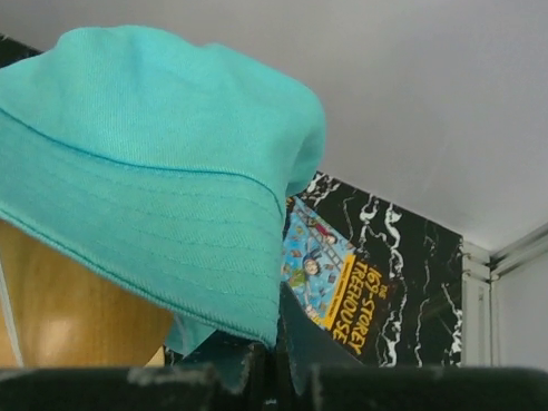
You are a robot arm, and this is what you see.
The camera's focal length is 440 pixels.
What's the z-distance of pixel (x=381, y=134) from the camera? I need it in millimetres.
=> 565 mm.
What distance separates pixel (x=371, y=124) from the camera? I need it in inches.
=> 22 in.
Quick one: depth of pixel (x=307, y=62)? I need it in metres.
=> 0.51 m.
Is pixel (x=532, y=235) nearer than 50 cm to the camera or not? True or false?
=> False.
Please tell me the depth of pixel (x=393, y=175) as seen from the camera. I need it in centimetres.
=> 61 cm.
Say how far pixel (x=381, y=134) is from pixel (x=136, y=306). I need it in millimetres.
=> 422 mm.
